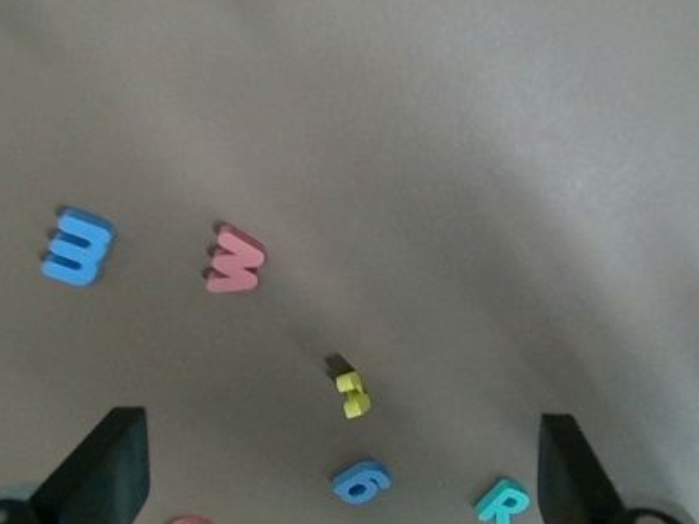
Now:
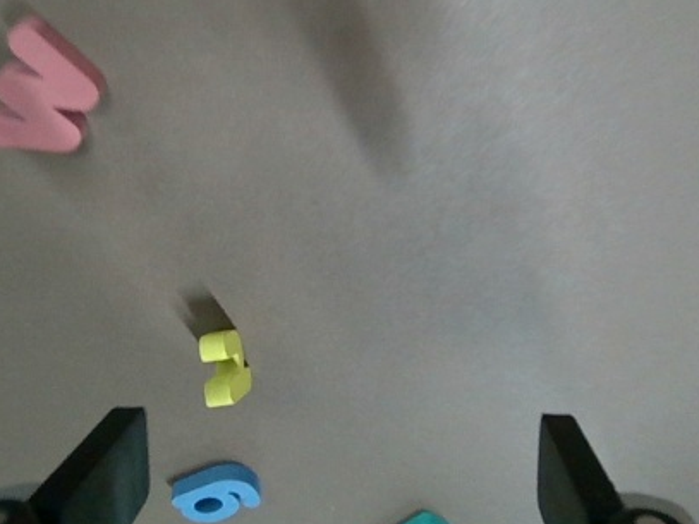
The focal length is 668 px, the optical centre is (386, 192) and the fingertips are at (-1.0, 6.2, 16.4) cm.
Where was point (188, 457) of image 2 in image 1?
[340, 459]
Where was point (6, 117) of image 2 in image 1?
[219, 277]
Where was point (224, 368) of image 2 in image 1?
[352, 395]
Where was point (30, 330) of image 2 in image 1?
[237, 391]
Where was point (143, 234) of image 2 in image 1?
[294, 325]
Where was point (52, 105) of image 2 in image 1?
[241, 267]
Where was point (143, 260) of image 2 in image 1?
[296, 339]
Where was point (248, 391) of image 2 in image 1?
[369, 408]
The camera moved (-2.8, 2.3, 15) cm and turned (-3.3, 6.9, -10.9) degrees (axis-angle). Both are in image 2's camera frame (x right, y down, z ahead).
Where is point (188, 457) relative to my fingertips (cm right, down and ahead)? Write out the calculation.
Match in image 1: (340, 459)
Lens distortion: small
Corrected for the turn = (340, 459) rotated by (3.3, -6.9, 10.9) degrees = (214, 399)
Shift in y = 399 − 457 = -58 px
Pixels from centre = 399 − 192 = 207 px
Depth = (focal length × move down − pixels from centre × move ahead) ÷ shift = (668 × 2.3 − 207 × 15) ÷ (-58) = (1536.4 − 3105) ÷ (-58) = -1568.6 ÷ (-58) = 27.0 cm
Right of the camera ≈ -8.1 cm
Down from the camera ≈ 10.8 cm
Offset = (right, down, depth) − fingertips = (-8.1, 10.8, 27.0) − (-1.0, 6.2, 16.4) = (-7.1, 4.6, 10.6) cm
Is that point where the fingertips would close? no
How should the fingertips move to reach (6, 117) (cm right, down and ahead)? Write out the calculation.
Match in image 1: (219, 277)
Lens distortion: small
Corrected for the turn = (219, 277) rotated by (3.3, -6.9, 10.9) degrees = (122, 199)
Shift in x = 122 − 6 = 116 px
Pixels from centre = 122 − 386 = -264 px
Depth = (focal length × move right − pixels from centre × move ahead) ÷ shift = (668 × (-2.8) − (-264) × 15) ÷ 116 = (-1870.4 − (-3960)) ÷ 116 = 2089.6 ÷ 116 = 18.0 cm
Right of the camera ≈ -10.4 cm
Down from the camera ≈ -2.0 cm
Offset = (right, down, depth) − fingertips = (-10.4, -2.0, 18.0) − (-1.0, 6.2, 16.4) = (-9.4, -8.2, 1.6) cm
Is that point where the fingertips would close? no
